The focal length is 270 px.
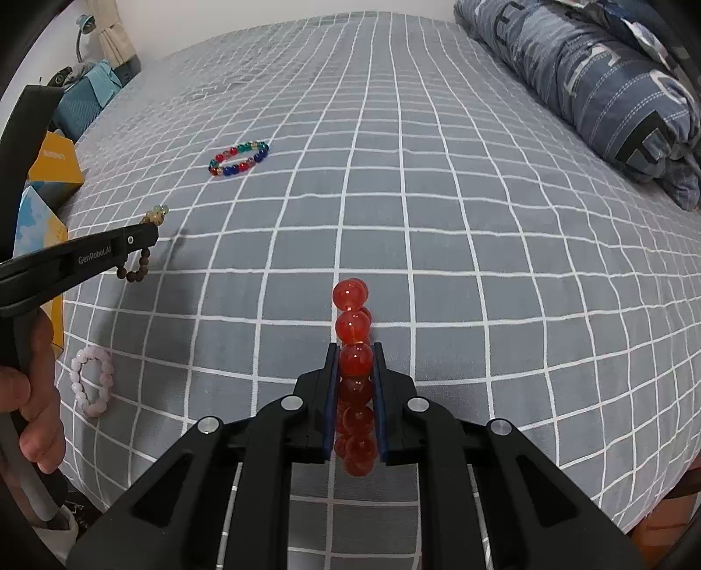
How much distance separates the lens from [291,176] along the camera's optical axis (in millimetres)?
232

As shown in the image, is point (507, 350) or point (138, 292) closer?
point (507, 350)

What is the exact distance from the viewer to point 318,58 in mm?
468

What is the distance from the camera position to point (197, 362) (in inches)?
6.03

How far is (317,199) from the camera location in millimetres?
215

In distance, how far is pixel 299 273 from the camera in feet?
0.599

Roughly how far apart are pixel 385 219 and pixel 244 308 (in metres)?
0.122

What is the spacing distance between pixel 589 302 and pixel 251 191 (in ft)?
1.027

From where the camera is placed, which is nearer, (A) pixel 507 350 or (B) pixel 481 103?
(A) pixel 507 350

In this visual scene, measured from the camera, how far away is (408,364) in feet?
0.508

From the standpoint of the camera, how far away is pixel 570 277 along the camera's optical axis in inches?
6.82

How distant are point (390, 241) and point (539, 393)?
15.2cm

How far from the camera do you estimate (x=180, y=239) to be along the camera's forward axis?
20.0 cm

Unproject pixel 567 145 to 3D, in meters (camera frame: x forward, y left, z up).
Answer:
(0.284, -0.329, 0.222)

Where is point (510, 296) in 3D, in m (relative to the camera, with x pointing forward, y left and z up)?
(0.170, -0.108, -0.007)

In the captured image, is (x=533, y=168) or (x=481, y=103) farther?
(x=481, y=103)

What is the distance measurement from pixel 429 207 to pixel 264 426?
19.7cm
